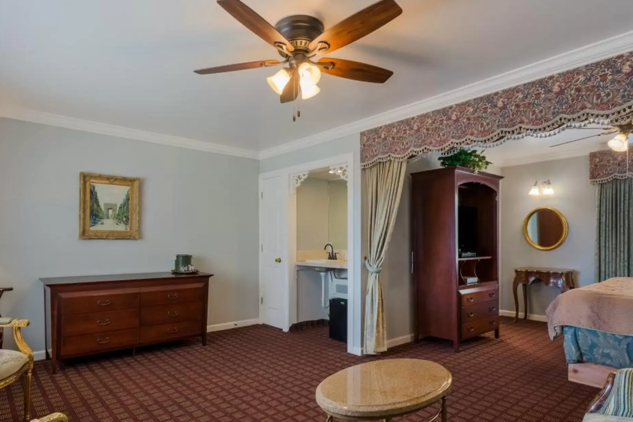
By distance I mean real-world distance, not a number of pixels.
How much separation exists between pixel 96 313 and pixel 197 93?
231 centimetres

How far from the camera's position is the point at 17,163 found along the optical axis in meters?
3.82

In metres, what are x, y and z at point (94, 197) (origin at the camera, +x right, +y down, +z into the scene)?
(-2.48, -0.14, 4.28)

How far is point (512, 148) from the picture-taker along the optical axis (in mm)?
6040

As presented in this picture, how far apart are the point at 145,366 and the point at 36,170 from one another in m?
2.29

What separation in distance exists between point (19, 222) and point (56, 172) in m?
0.62

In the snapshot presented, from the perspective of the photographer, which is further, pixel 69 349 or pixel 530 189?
pixel 530 189

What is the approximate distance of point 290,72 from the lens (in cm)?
239

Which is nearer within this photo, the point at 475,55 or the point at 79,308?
the point at 475,55

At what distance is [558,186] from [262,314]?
478 cm

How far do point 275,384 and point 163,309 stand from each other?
1.61 m

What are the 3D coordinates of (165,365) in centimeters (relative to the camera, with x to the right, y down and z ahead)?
(-150, 153, 376)

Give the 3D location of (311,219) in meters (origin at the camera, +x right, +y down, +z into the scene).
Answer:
(-0.12, 0.15, 6.10)

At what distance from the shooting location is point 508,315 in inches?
261

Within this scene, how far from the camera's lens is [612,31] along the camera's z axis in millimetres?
2680

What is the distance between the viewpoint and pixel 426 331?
481 centimetres

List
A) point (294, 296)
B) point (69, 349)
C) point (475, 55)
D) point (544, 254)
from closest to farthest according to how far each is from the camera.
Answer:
point (475, 55)
point (69, 349)
point (294, 296)
point (544, 254)

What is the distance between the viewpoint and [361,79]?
2602mm

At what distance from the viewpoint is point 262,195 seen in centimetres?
569

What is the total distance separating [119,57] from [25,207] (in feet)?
7.13

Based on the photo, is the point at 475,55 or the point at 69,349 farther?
the point at 69,349

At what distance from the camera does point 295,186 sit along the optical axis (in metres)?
5.31

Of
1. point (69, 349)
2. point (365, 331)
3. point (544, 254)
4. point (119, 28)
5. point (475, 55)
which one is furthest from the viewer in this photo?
point (544, 254)
